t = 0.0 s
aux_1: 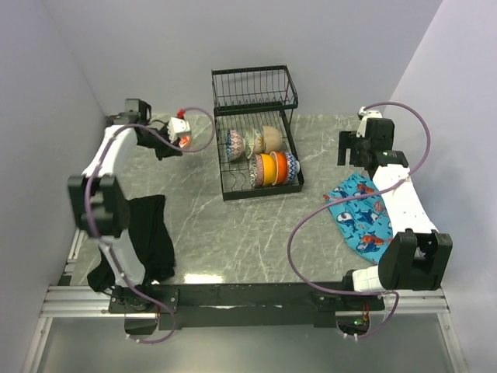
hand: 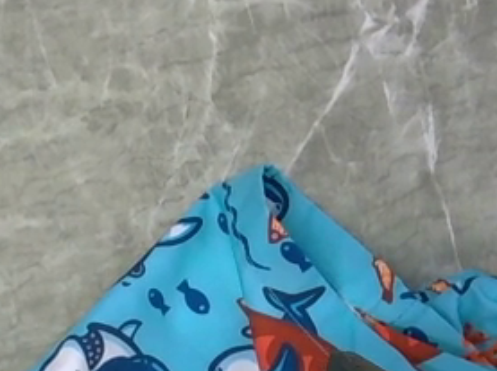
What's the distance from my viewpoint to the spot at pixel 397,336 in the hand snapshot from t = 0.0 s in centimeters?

29.9

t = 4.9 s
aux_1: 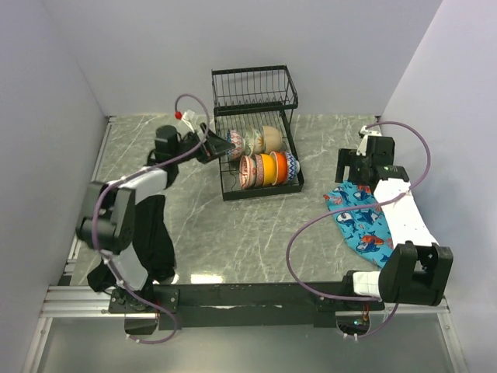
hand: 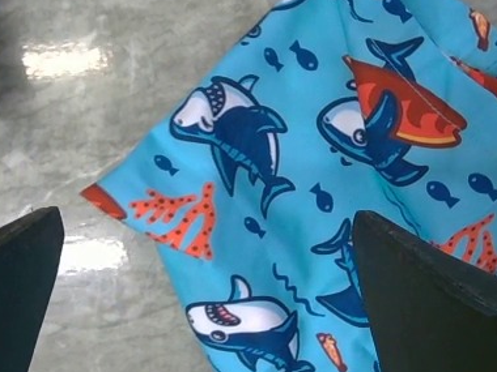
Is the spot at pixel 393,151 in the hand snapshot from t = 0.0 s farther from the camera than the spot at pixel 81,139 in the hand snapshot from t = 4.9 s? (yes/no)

yes

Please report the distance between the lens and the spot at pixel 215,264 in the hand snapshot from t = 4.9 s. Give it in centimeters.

25.1

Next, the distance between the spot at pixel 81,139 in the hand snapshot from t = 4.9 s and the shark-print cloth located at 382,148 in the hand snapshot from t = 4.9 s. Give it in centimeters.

16.3

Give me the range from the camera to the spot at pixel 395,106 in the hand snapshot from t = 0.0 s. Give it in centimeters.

36.1

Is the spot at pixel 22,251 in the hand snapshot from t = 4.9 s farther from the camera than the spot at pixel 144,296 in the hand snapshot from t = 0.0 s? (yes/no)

no

